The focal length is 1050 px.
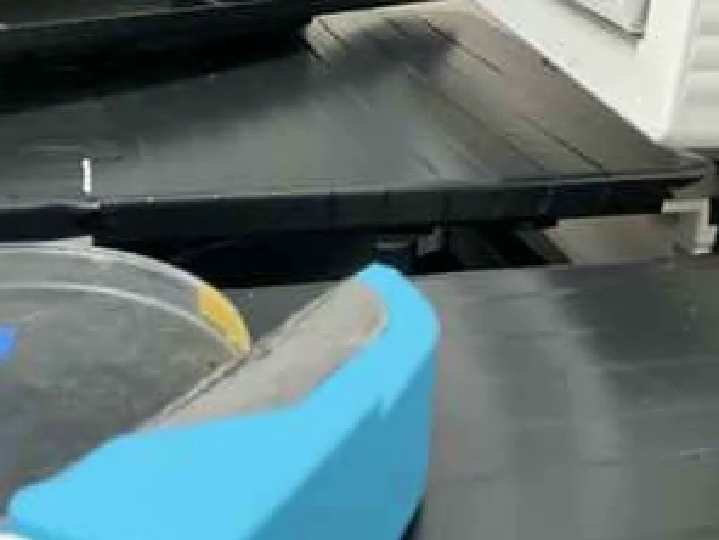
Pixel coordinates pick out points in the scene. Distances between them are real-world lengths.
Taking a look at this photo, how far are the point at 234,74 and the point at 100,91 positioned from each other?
2.18 inches

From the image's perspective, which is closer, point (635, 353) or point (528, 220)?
point (635, 353)

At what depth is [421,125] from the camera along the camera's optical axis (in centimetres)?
35.7

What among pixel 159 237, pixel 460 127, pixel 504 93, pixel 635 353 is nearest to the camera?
pixel 635 353

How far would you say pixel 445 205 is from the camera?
0.990 feet

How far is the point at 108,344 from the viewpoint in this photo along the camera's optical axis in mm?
182

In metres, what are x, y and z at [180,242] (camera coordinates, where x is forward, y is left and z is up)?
(0.294, 0.050, 0.008)

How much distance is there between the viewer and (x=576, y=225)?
1.068 ft

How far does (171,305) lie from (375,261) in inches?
4.83

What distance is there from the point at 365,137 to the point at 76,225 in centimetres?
10.4

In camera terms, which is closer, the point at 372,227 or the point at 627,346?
the point at 627,346

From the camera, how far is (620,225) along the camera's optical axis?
1.100 feet

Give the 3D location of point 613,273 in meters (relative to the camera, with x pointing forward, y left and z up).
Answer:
(0.243, -0.057, -0.001)

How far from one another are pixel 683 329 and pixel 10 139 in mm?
214

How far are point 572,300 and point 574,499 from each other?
7.0cm

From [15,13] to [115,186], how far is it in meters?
0.129

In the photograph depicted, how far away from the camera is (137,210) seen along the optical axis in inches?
11.23

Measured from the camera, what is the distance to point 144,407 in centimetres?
16.5

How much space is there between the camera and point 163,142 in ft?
1.091

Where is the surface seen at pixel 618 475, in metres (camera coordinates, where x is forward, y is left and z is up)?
(0.173, -0.041, -0.032)

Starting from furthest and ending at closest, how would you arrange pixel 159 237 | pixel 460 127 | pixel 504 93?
pixel 504 93 > pixel 460 127 > pixel 159 237

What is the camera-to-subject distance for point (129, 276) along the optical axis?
20.4cm

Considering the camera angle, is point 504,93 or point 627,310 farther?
point 504,93
